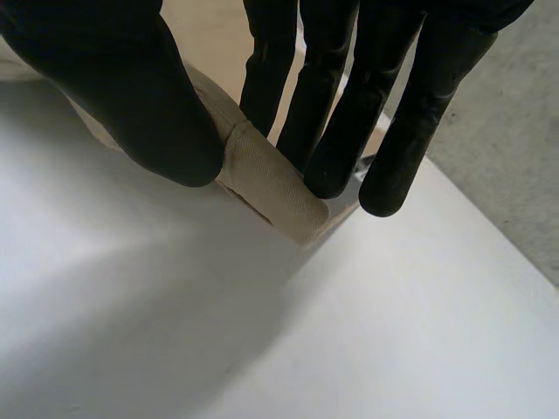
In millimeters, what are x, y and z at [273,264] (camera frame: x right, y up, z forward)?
(-2, -38, 228)

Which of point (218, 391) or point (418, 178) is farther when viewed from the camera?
point (418, 178)

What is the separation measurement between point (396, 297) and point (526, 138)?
0.413m

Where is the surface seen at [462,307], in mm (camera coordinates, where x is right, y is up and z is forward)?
(178, -97, 327)

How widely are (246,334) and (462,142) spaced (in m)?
0.538

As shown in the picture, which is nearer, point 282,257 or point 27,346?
point 27,346

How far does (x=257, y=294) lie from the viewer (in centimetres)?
20.5

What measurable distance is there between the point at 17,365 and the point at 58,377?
0.015m

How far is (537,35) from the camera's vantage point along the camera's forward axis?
0.485 m

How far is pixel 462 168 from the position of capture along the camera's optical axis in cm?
58.1

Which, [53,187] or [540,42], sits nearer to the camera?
[53,187]

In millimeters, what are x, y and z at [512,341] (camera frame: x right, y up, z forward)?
(235, -135, 340)

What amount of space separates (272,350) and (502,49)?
56.8 cm

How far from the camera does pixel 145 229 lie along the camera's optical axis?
7.59 inches

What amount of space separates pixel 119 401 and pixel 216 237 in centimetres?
10.3

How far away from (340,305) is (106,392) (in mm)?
151

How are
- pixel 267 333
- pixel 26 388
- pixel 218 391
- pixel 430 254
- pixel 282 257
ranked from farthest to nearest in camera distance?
pixel 430 254 > pixel 282 257 > pixel 267 333 > pixel 218 391 > pixel 26 388

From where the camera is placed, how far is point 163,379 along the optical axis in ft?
0.486

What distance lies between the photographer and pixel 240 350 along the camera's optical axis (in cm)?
17.6

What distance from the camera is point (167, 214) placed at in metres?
0.207

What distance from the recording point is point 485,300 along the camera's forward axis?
0.365 metres

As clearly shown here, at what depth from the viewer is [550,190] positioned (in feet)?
1.691

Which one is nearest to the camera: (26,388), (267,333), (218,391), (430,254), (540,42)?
(26,388)
